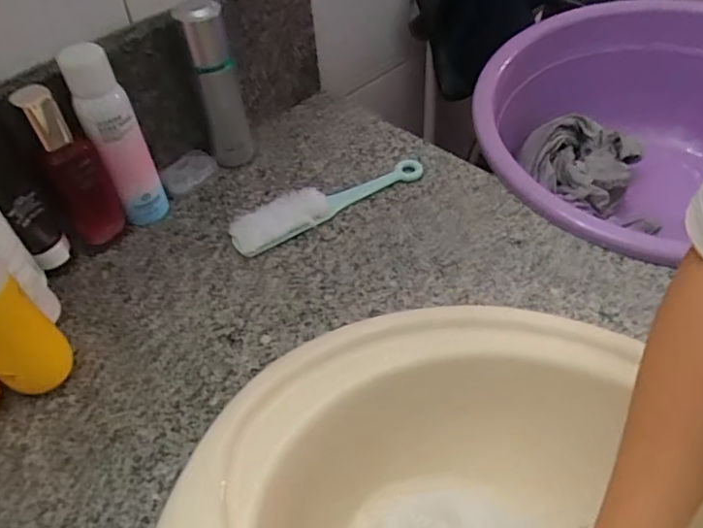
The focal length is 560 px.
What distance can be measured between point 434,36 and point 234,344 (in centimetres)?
51.9

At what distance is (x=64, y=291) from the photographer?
51.2 centimetres

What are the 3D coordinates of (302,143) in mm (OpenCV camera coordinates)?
(-56, -137, 641)

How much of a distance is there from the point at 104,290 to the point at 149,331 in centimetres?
7.2

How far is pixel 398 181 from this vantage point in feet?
1.90

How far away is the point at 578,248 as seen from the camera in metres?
0.51

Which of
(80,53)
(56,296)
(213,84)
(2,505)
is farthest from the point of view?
(213,84)

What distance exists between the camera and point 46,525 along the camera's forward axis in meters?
0.38

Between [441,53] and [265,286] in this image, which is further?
[441,53]

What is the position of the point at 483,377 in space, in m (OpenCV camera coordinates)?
(0.105, 0.090, 0.445)

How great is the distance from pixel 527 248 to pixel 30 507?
440mm

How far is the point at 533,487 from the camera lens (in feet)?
1.52

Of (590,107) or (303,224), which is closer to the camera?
(303,224)

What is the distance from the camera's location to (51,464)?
0.41 meters

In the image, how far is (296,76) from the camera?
0.67m

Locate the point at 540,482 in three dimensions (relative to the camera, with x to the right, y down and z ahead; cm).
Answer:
(15.6, 18.1, 46.3)

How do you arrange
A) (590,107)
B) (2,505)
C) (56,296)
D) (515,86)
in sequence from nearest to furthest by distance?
(2,505) < (56,296) < (515,86) < (590,107)

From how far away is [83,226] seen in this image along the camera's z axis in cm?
53.3

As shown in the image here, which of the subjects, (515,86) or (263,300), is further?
(515,86)

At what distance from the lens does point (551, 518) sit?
464 millimetres

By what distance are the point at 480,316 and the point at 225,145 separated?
13.89 inches

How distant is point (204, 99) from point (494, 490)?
47.0 centimetres

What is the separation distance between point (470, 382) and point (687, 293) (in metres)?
0.17
